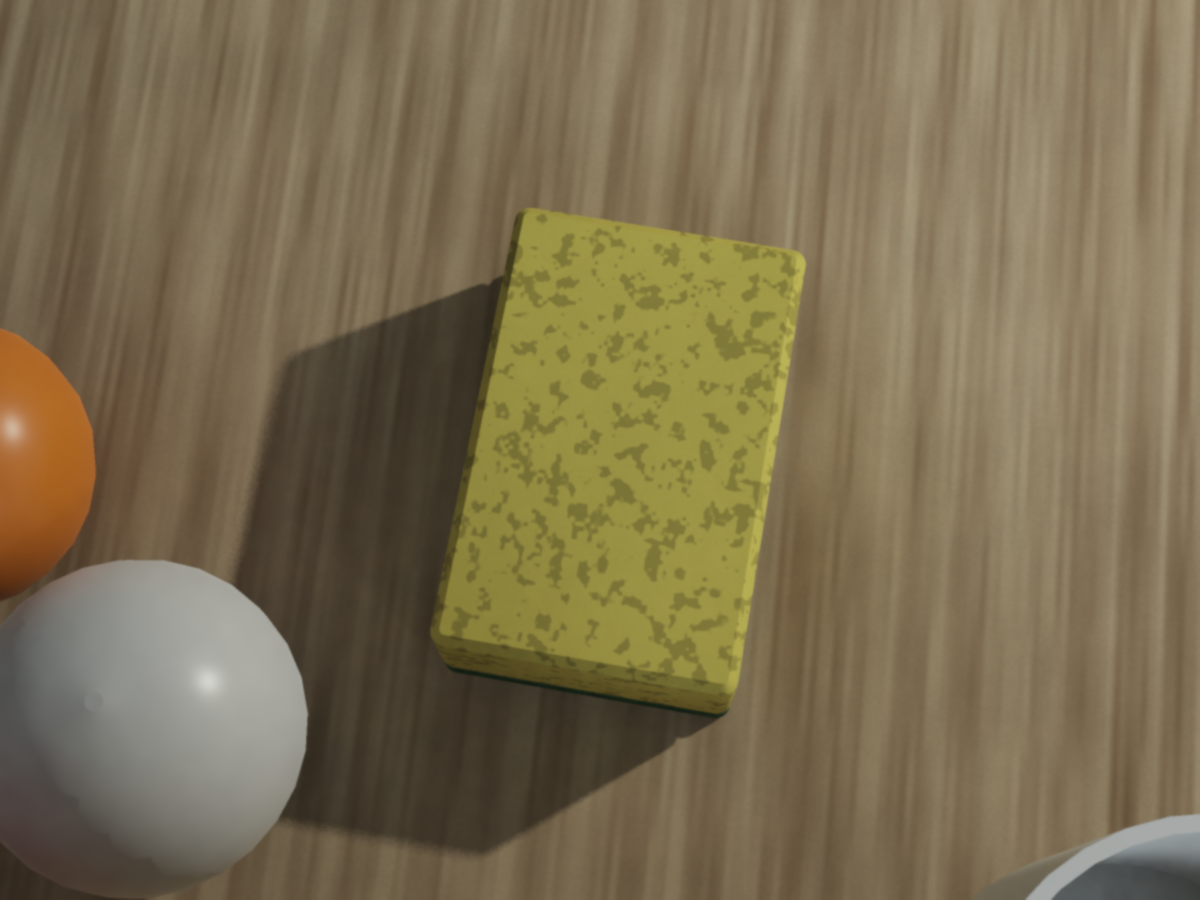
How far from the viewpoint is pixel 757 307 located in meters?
0.412

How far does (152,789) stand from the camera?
360 millimetres

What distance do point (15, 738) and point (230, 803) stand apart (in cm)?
4.1

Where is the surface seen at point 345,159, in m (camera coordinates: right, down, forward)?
(-0.060, -0.068, 0.461)

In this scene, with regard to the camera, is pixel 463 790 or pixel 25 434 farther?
pixel 463 790

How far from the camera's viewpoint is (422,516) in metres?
0.437

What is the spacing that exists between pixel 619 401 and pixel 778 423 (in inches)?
1.31

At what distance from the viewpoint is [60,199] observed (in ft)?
1.505

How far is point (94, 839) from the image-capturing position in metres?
0.362

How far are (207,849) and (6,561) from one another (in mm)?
74

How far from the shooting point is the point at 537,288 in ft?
1.358

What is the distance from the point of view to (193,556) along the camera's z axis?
17.12 inches

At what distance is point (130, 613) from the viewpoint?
369 mm

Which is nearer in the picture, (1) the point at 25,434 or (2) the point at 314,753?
(1) the point at 25,434

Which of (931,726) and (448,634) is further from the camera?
(931,726)

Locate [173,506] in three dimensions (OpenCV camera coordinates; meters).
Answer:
(-0.095, 0.013, 0.438)

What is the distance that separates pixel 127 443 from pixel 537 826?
0.414 feet
